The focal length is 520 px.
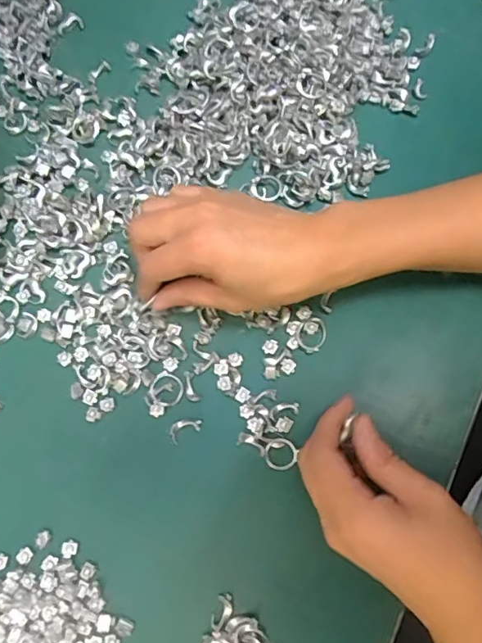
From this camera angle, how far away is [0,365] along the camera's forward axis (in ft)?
1.10

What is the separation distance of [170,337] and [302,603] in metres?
0.18

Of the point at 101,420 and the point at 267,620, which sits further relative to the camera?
the point at 101,420

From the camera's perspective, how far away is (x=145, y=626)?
0.968ft

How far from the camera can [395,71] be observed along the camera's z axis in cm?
38.5

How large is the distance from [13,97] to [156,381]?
0.792 feet

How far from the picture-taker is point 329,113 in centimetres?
37.6

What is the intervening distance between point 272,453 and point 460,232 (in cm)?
16.9

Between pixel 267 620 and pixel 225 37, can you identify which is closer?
pixel 267 620

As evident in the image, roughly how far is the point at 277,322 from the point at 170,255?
9.4 cm

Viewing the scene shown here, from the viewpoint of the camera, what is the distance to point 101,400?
327 millimetres

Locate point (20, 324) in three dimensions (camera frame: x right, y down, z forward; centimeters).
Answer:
(-14.7, 0.3, 34.2)

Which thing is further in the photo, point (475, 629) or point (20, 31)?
point (20, 31)

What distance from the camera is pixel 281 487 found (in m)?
0.31

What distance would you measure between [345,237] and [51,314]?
0.645 ft

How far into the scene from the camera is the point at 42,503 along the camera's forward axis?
31.5 cm

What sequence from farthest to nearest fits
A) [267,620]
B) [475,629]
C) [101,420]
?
[101,420] → [267,620] → [475,629]

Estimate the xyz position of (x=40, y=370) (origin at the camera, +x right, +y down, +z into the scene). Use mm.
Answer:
(-131, 32, 334)

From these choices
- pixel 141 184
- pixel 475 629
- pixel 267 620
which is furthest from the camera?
pixel 141 184

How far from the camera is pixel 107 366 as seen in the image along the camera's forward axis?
333mm

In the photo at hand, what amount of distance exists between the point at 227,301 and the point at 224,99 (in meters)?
0.17

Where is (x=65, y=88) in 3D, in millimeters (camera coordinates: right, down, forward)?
(-129, -171, 387)

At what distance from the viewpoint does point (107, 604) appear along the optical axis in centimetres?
29.6
